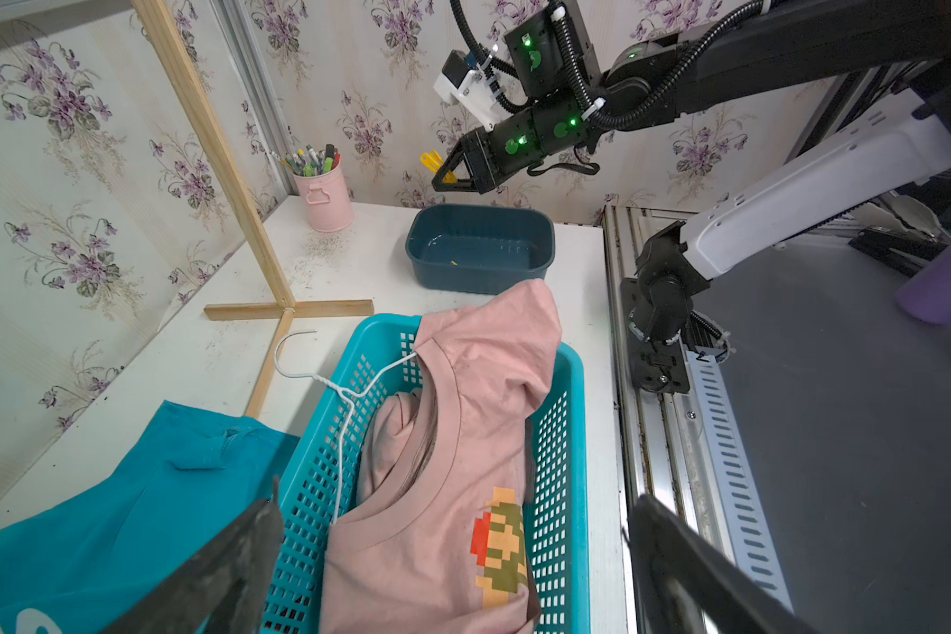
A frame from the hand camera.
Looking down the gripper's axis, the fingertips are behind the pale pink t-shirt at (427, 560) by 0.13 m.
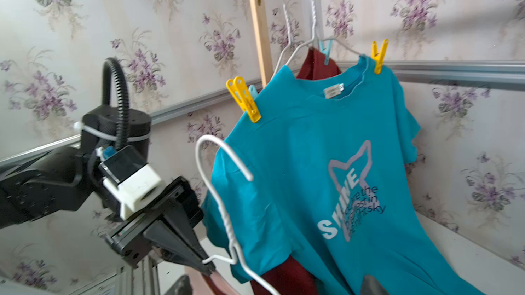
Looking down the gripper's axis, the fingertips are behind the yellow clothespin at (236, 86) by 0.21 m.
